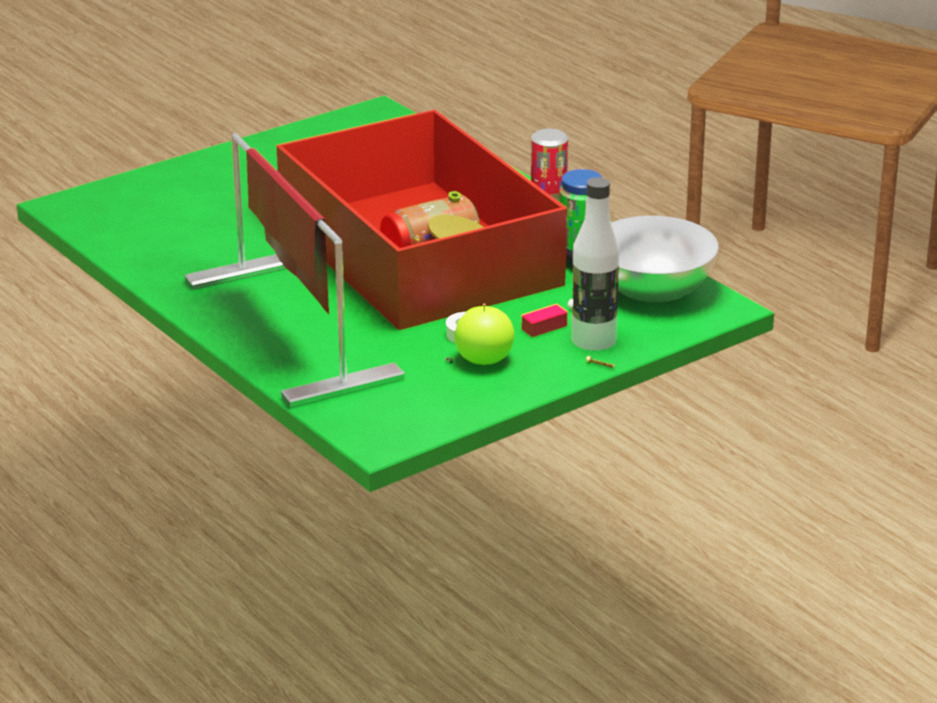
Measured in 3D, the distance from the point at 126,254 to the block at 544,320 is 0.63 m.
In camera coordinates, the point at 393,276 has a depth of 3.06 m.
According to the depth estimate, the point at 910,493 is 3.97 m from the camera.
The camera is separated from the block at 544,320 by 3.07 m.
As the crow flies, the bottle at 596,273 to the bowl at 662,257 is 0.27 m.
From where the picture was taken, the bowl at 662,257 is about 3.23 m away.
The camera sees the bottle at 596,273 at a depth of 2.99 m.
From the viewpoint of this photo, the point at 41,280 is 4.66 m away.
